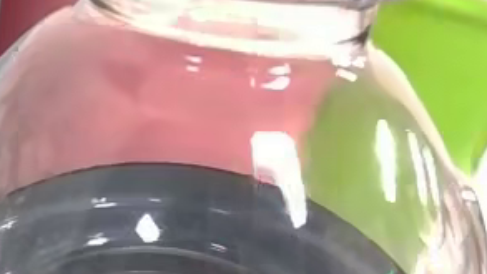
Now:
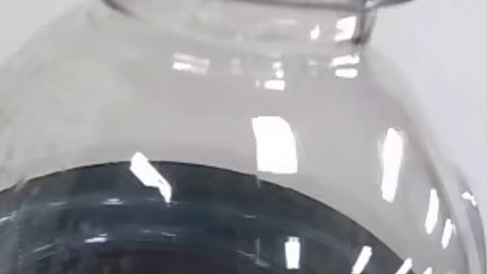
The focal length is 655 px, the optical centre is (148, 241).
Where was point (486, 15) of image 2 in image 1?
out of view
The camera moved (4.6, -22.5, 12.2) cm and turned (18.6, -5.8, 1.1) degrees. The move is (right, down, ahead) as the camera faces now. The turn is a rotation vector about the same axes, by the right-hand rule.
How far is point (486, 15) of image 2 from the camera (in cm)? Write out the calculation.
Match in image 1: out of view, so can't triangulate
Depth by eye ≈ 30.6 cm
